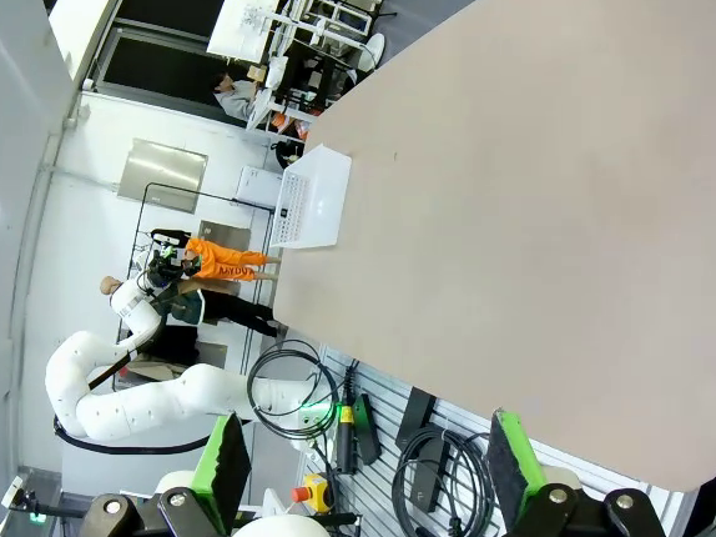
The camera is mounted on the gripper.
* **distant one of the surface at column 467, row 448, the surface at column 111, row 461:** the surface at column 111, row 461
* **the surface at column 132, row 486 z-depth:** 3.79 metres
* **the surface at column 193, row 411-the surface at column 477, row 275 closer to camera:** the surface at column 477, row 275
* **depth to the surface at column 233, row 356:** 4.29 metres
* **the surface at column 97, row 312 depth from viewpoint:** 3.76 metres
